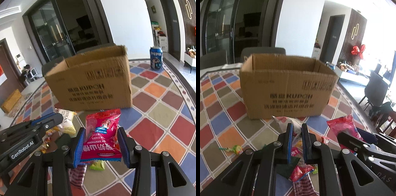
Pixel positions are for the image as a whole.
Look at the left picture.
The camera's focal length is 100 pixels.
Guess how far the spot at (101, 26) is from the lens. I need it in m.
Its depth is about 1.204 metres.
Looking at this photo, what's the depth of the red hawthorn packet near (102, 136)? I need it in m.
Around 0.099 metres.
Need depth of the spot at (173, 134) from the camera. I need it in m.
Somewhere near 0.158 metres.
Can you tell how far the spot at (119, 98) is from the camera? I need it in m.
0.239 metres.
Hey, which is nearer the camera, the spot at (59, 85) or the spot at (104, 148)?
Pretty sure it's the spot at (104, 148).
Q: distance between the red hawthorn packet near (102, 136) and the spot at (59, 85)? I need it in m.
They're about 0.201 metres apart.
